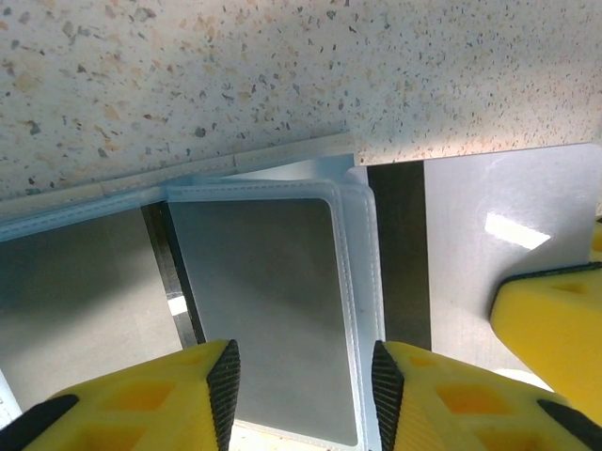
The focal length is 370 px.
For the log: distance between point (168, 243) and point (476, 343)? I need it in cm.
Answer:
9.7 centimetres
Which is nearest the camera out of point (197, 332) and point (354, 130)?
Answer:
Point (197, 332)
Estimate the real-world distance between point (88, 356) and point (357, 44). I need it in cm.
Answer:
15.4 centimetres
quick q: point (476, 343) under 17 centimetres from the cam?
Answer:
Yes
Determine the distance from point (197, 332) to point (146, 218). I need it in cm.
Answer:
4.4 centimetres
Tell me the distance from the camera to point (88, 356). I need it in cm.
Answer:
11.6 centimetres
How far off is point (357, 44) from whoever took this picture? I need it in cm.
Answer:
15.3 centimetres
Check whether the distance from the camera to point (146, 218) is below 4.7 centimetres.
Answer:
No
